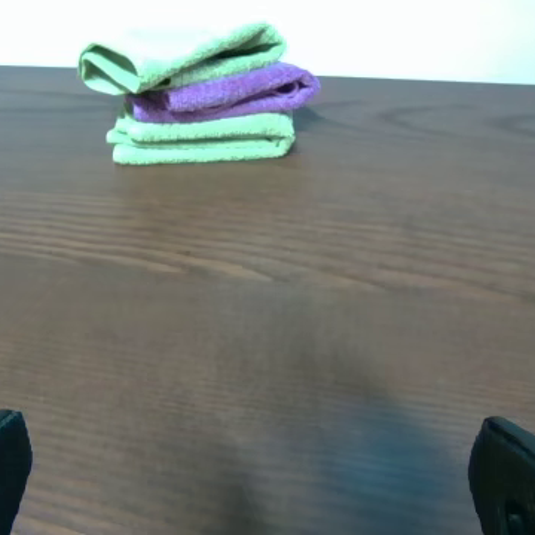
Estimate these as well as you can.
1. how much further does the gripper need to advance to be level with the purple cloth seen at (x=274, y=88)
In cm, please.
37 centimetres.
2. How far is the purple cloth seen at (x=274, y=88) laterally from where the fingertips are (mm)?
24 millimetres right.
